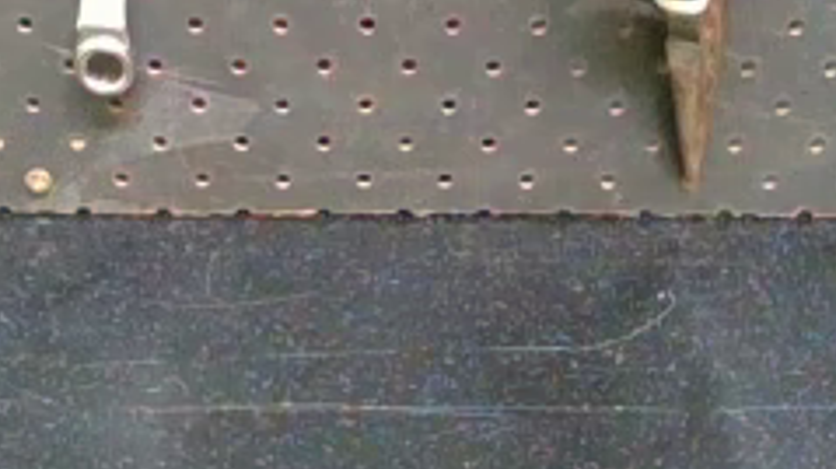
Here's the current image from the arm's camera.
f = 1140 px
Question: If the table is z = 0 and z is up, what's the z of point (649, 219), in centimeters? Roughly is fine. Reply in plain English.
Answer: Its height is 0cm.

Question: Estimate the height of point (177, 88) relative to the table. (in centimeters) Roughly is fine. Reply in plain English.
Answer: It's 4cm up.

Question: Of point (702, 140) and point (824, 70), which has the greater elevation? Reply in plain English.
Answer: It's point (824, 70).

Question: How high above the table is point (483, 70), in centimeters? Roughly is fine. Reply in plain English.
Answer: It's 5cm up.

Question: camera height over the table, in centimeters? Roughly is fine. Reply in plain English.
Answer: It's 23cm up.

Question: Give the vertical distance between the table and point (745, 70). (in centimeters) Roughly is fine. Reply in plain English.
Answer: Its height is 5cm.

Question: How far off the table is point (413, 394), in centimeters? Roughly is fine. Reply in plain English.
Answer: It's 0cm up.

